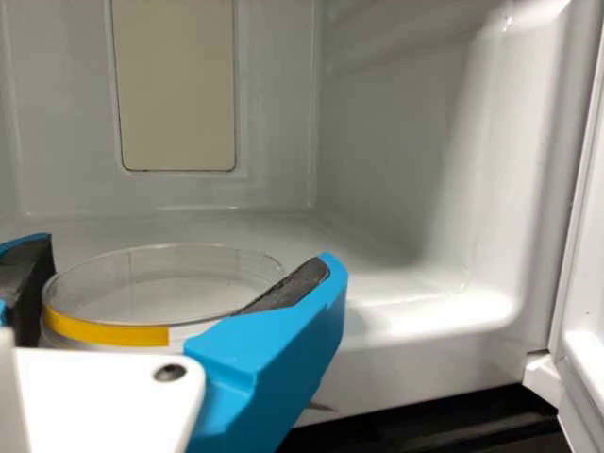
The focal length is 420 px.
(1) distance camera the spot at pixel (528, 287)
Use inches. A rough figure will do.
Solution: approximately 6 in
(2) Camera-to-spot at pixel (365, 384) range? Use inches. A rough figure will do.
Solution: approximately 6 in
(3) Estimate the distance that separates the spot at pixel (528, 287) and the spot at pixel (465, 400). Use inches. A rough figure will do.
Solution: approximately 2 in
